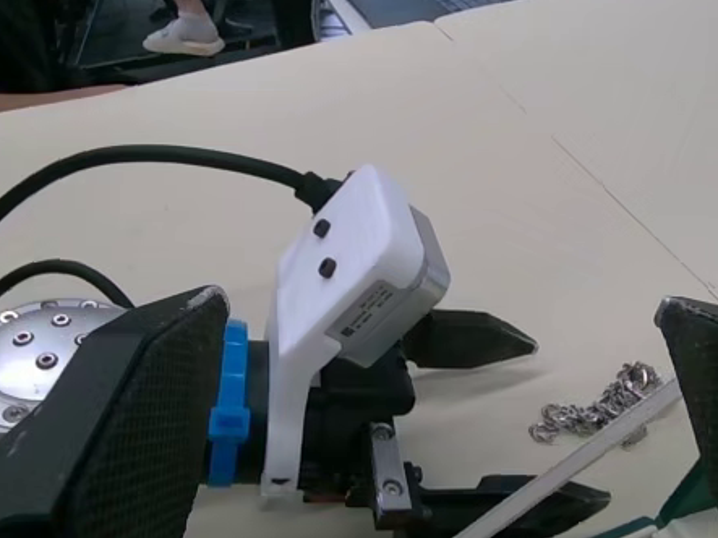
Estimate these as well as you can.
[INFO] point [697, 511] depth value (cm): 17.5
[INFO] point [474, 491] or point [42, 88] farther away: point [42, 88]
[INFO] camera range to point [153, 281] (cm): 34.9
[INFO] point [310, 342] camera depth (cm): 16.5
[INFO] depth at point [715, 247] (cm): 32.6
